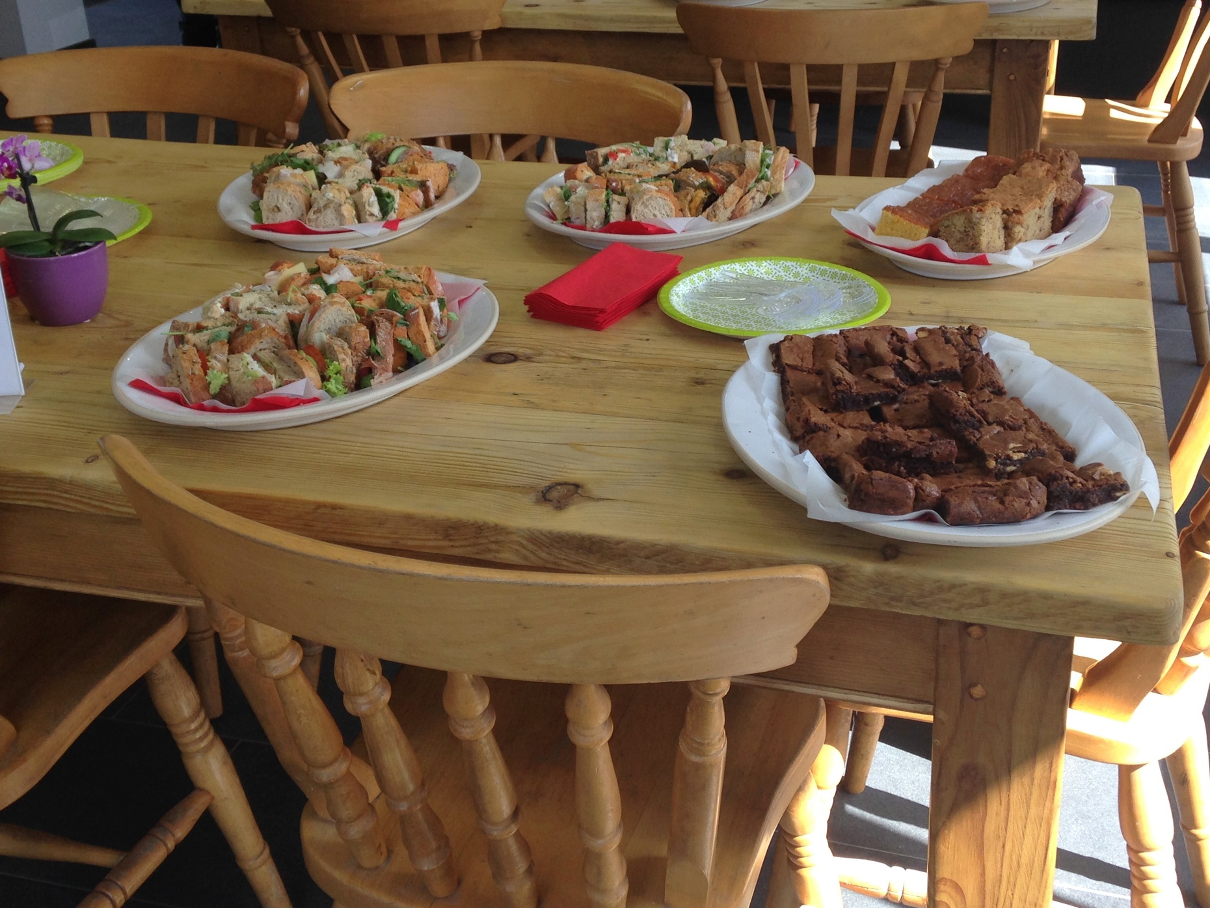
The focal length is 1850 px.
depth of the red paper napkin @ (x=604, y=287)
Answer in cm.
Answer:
I'd say 194 centimetres.
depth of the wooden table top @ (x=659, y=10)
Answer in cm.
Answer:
I'd say 309 centimetres.
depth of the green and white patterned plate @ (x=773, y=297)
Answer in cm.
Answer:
I'd say 193 centimetres.
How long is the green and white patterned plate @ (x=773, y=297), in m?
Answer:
Best guess, 0.24 metres.
